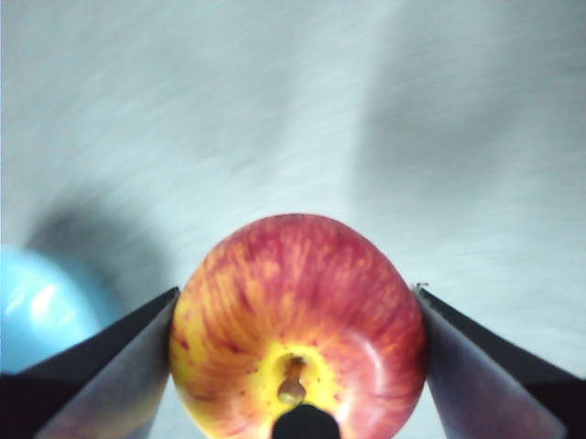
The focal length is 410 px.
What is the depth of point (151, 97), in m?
0.271
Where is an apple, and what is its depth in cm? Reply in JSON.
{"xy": [294, 315], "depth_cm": 9.7}
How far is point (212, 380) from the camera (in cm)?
9.9
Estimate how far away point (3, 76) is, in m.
0.290
